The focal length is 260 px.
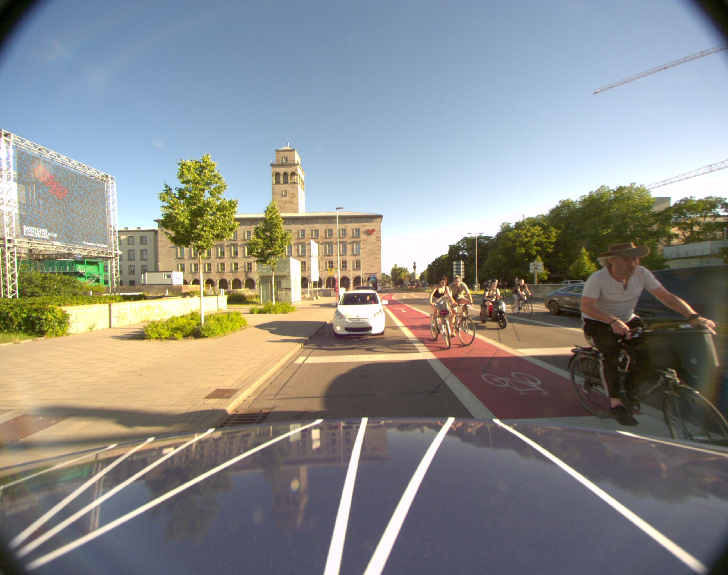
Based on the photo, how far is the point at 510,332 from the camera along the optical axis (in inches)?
328

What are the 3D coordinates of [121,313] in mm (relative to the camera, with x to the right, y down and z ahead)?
(-9532, 909, 9987)

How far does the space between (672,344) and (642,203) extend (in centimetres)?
8876

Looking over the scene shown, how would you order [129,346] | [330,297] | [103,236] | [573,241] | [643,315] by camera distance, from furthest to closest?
[573,241]
[330,297]
[103,236]
[129,346]
[643,315]

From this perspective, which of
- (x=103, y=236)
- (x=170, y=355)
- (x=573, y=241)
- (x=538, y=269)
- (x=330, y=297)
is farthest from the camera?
(x=573, y=241)

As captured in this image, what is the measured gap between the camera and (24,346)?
23.4 feet

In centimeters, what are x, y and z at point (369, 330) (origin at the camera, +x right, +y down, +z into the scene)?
(13, 128, 815)

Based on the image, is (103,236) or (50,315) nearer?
(50,315)

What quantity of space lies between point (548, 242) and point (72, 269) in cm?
10619

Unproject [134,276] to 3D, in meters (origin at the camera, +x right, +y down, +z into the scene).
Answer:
(-64.08, -3.78, 70.89)

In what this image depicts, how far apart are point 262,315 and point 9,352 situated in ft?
28.3

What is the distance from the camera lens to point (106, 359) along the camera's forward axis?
232 inches

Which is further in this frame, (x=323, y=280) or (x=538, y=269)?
(x=323, y=280)

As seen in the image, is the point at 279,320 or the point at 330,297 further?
the point at 330,297

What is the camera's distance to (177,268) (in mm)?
67273

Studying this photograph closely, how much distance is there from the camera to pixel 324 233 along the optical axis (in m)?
66.8

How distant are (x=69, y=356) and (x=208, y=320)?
3.86 m

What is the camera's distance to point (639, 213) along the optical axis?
199 ft

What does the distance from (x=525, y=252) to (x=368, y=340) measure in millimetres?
67202

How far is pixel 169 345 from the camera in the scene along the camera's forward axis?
7.49m

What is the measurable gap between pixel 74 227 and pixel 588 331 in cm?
2210

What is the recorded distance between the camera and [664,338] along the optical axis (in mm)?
2230

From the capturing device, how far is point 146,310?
11096 millimetres
